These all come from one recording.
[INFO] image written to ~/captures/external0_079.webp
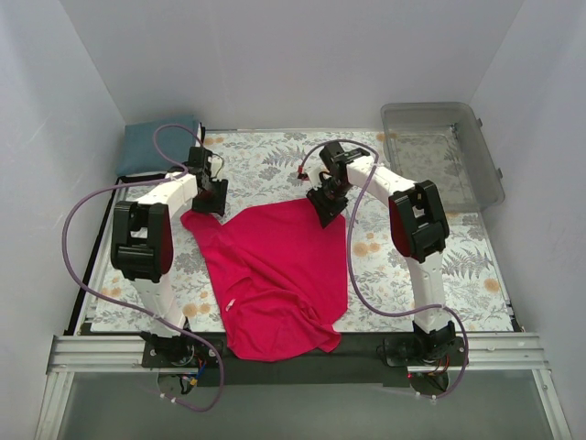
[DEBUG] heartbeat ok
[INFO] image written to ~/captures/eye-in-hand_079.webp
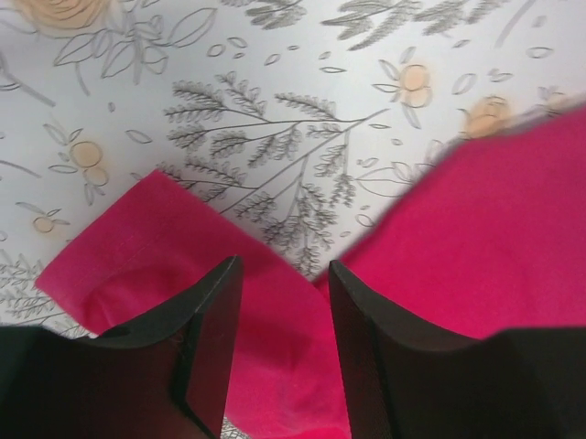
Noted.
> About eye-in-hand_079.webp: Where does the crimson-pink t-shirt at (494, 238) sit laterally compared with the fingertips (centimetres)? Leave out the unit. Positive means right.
10.4
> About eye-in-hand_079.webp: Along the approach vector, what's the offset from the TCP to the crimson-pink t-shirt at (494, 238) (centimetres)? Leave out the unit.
2.5
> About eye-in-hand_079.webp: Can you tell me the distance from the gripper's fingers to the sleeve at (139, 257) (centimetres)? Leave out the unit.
6.8
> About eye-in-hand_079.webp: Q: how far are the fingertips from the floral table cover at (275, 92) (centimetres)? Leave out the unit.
7.1
